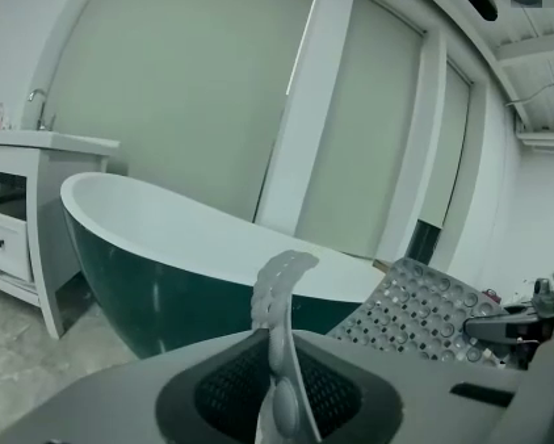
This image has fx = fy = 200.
**camera to pixel column 196, row 171 distance pls
Answer in mm. Answer in JSON.**
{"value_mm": 1060}

**camera to the tub located at column 202, row 246 distance pls
Answer in mm. Answer in JSON.**
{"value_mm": 863}

**camera to pixel column 404, row 212 distance pls
Answer in mm. Answer in JSON.**
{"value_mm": 1321}

**camera to pixel column 402, row 271 distance pls
Answer in mm. Answer in JSON.**
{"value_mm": 333}

**camera to pixel column 391, row 206 distance pls
Answer in mm. Answer in JSON.**
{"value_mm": 1421}

**camera to pixel column 193, row 271 distance pls
Answer in mm. Answer in JSON.**
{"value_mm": 321}

**How far does pixel column 158, row 62 lie from the point of view of this shot (mm)? Answer in JSON.**
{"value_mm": 855}

**Give the depth of pixel column 347, row 154 relative to the camera. Answer in mm. Answer in JSON.**
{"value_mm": 1269}

